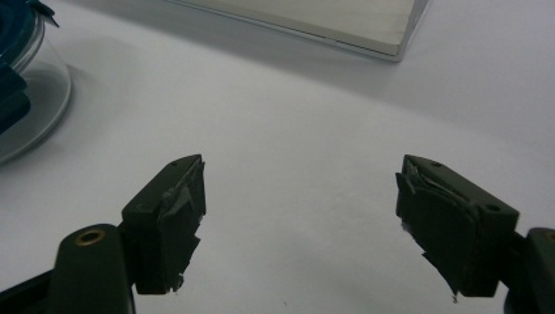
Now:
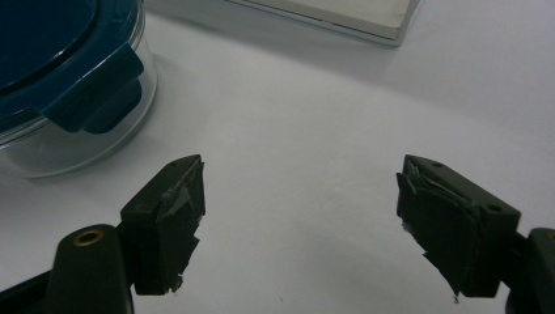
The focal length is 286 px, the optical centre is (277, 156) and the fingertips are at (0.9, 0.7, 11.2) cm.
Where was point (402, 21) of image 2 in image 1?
[402, 38]
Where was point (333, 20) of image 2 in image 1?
[335, 37]
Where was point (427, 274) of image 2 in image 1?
[424, 279]
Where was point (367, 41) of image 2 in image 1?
[368, 57]
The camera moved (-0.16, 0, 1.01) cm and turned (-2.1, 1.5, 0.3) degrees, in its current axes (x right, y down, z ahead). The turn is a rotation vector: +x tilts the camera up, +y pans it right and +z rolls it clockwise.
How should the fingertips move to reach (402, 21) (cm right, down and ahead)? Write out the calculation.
Match in image 1: (402, 38)
Lens distortion: small
With the camera's turn undone = (402, 38) rotated by (2.1, -1.5, -0.3) degrees = (394, 26)
Disparity in x = 394 - 402 = -8 px, too small to triangulate
Estimated depth ≈ 20.9 cm
Right of the camera ≈ 9.3 cm
Down from the camera ≈ -10.0 cm
Offset = (right, down, depth) - fingertips = (9.3, -10.0, 20.9) - (0.9, 0.7, 11.2) = (8.4, -10.7, 9.7) cm
If I closed now, would that point be between the fingertips? no
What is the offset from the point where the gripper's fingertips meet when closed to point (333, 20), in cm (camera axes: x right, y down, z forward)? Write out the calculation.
Match in image 1: (335, 37)
Lens distortion: small
With the camera's turn undone = (335, 37) rotated by (2.1, -1.5, -0.3) degrees = (327, 25)
Disparity in x = 327 - 333 = -6 px, too small to triangulate
Estimated depth ≈ 22.3 cm
Right of the camera = (x - centre x) × depth / focal length = (333 - 277) × 22.3 / 286 = 4.4 cm
Down from the camera = (y - centre y) × depth / focal length = (20 - 156) × 22.3 / 286 = -10.6 cm
Offset = (right, down, depth) - fingertips = (4.4, -10.6, 22.3) - (0.9, 0.7, 11.2) = (3.5, -11.3, 11.1) cm
If I closed now, would that point be between the fingertips? no
